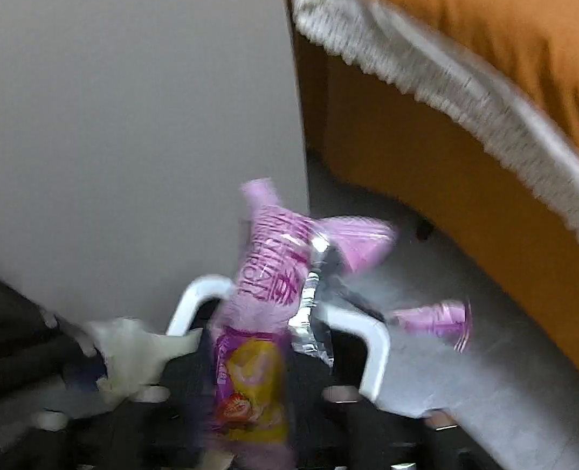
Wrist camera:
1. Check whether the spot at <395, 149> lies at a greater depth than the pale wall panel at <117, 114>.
Yes.
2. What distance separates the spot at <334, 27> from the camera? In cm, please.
About 33.9 centimeters.
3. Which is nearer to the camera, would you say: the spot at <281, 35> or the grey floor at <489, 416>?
The spot at <281, 35>.
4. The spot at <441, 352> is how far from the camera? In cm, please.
About 53.4 centimeters.
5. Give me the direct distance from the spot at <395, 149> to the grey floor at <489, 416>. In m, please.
About 0.491 meters.
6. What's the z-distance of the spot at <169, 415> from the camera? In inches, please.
About 2.7 inches.
